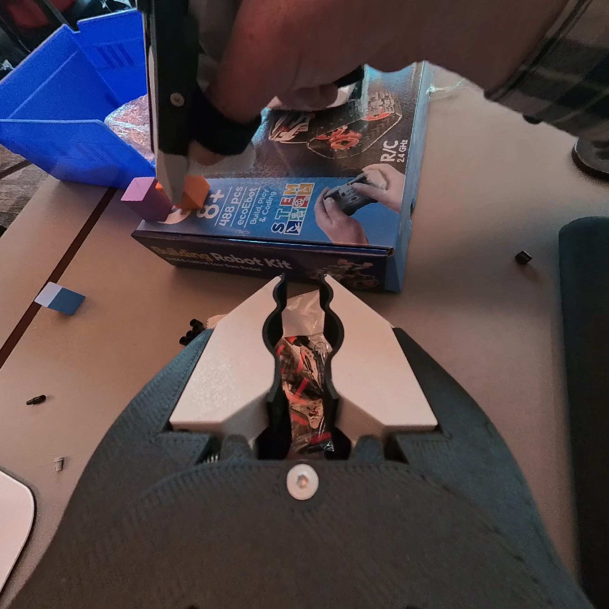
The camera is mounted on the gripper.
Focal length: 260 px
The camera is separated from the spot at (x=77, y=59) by 400 mm.
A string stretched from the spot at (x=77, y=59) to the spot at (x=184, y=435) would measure 627 mm.
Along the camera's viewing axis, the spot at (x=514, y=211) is 214 mm out.
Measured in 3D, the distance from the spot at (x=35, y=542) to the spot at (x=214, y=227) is 282 mm.
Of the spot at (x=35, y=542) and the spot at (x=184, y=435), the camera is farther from the spot at (x=35, y=542).
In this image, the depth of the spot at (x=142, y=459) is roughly 56 mm.
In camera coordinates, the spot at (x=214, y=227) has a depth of 207 mm.
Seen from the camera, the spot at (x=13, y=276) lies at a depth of 340 mm.
